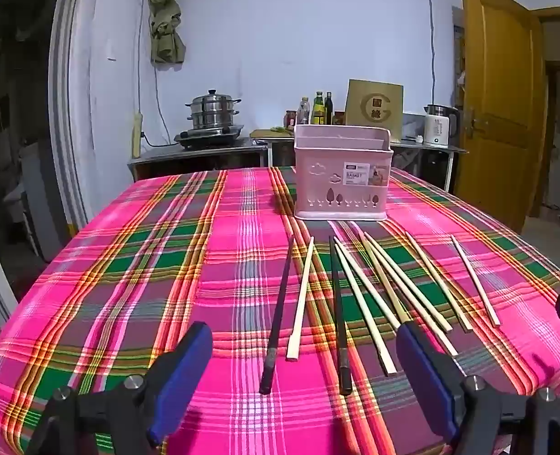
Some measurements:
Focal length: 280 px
Looking at this photo, what's the depth of the point at (241,227) in cm?

About 39.8 cm.

How far back from the lens is the caddy at (343,174) in cm?

About 39.3 cm.

Estimate, in the real 3D scene, the distance from the caddy at (343,174) to the point at (206,221). In cm, please.

About 21.7 cm.

I want to know how far the point at (206,221) is from the camera. In cm, please.

About 42.5 cm.

Work out which of the point at (93,224) and the point at (394,99) is closer to the camera.

The point at (93,224).

distance from camera to the point at (285,238) in cm?

About 36.6 cm.

